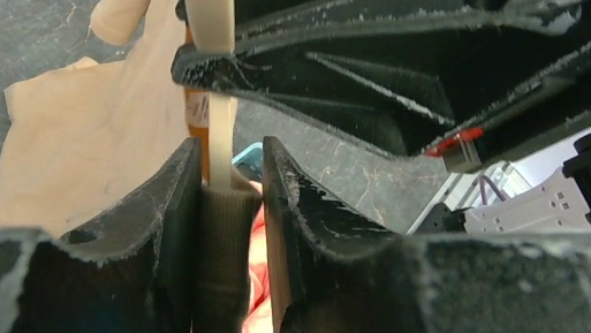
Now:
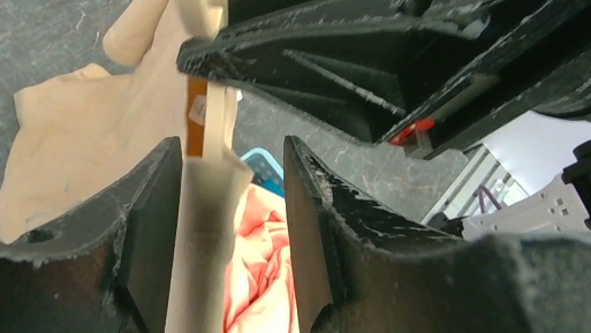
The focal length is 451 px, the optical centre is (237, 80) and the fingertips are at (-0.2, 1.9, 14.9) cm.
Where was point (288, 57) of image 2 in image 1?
[313, 61]
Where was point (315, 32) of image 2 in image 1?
[353, 32]
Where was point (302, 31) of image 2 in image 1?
[336, 31]
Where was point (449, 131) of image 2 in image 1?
[505, 143]
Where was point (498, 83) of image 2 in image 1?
[570, 87]
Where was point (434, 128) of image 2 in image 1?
[483, 137]
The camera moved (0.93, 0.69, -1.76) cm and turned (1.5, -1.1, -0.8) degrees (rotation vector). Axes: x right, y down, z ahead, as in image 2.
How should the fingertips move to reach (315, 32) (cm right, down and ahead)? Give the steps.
Match in image 1: (353, 32)
Lens distortion: small
Without the rotation = (353, 32) rotated by (-1.5, 1.1, 0.8) degrees = (363, 45)
Shift in x = 363 - 315 = 48 px
Pixels from centre = 363 - 237 = 126 px
Depth = (focal length · move right - pixels from centre · move ahead) / shift = (451 · 0.93 - 126 · (-1.76)) / 48 = (419.43 - (-221.76)) / 48 = 641.19 / 48 = 13.4 cm
Right of the camera = (x - centre x) · depth / focal length = (315 - 237) · 13.4 / 451 = 2.3 cm
Down from the camera = (y - centre y) · depth / focal length = (32 - 80) · 13.4 / 451 = -1.4 cm
From the fingertips = (right, down, depth) - fingertips = (2.3, -1.4, 13.4) - (-0.2, 1.9, 14.9) = (2.5, -3.3, -1.5) cm
Between the fingers? no
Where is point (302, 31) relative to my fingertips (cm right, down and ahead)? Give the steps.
Match in image 1: (336, 31)
Lens distortion: small
Without the rotation = (336, 31) rotated by (-1.5, 1.1, 0.8) degrees = (345, 44)
Shift in x = 345 - 302 = 43 px
Pixels from centre = 345 - 237 = 108 px
Depth = (focal length · move right - pixels from centre · move ahead) / shift = (451 · 0.93 - 108 · (-1.76)) / 43 = (419.43 - (-190.08)) / 43 = 609.51 / 43 = 14.2 cm
Right of the camera = (x - centre x) · depth / focal length = (302 - 237) · 14.2 / 451 = 2.0 cm
Down from the camera = (y - centre y) · depth / focal length = (31 - 80) · 14.2 / 451 = -1.5 cm
From the fingertips = (right, down, depth) - fingertips = (2.0, -1.5, 14.2) - (-0.2, 1.9, 14.9) = (2.2, -3.4, -0.7) cm
Between the fingers? no
